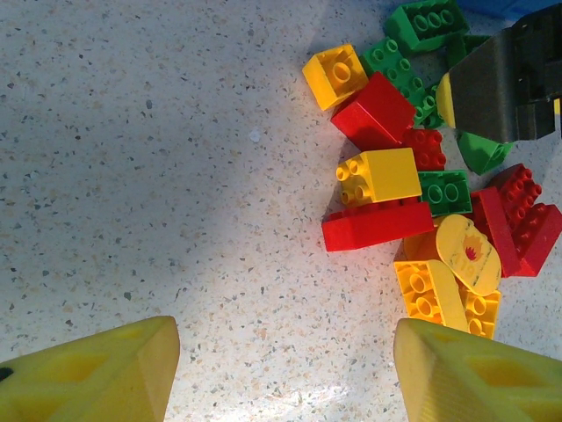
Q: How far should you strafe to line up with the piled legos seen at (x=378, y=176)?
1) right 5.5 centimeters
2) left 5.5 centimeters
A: 1)
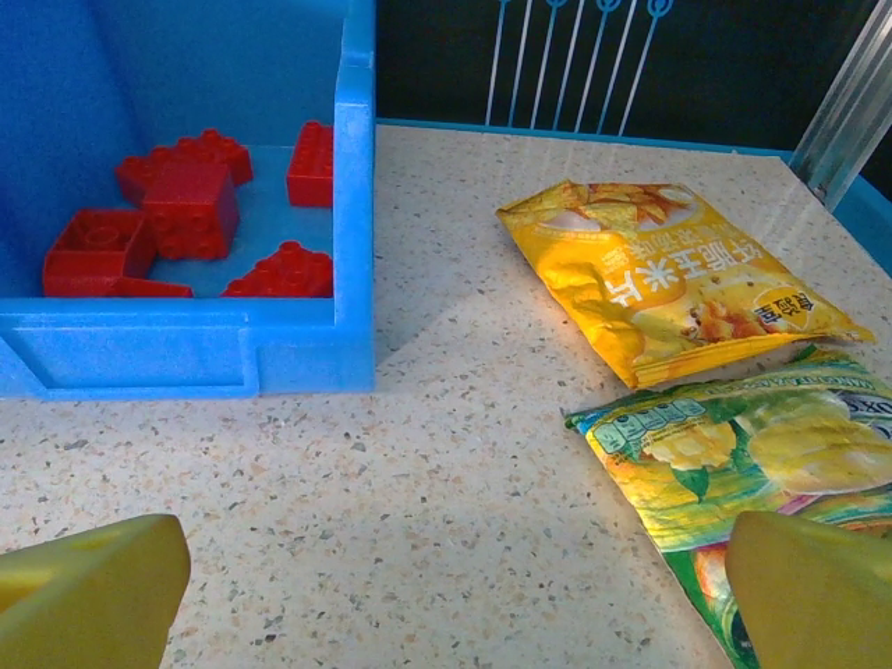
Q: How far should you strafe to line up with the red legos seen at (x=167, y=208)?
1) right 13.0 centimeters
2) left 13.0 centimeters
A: 2)
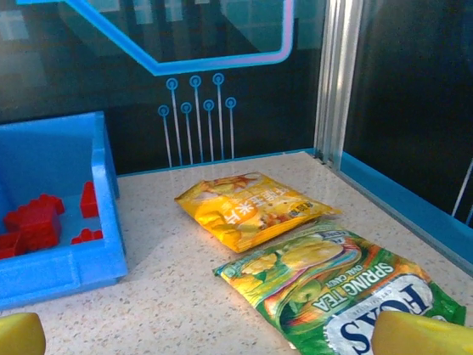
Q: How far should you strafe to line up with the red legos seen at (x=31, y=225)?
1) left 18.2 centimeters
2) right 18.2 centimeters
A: 1)
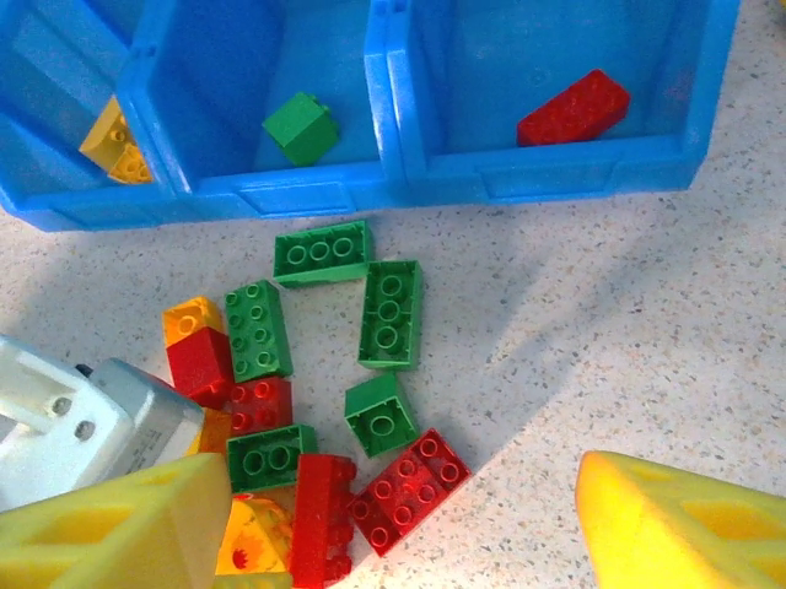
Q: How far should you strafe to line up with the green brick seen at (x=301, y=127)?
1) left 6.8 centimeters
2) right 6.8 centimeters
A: 1)
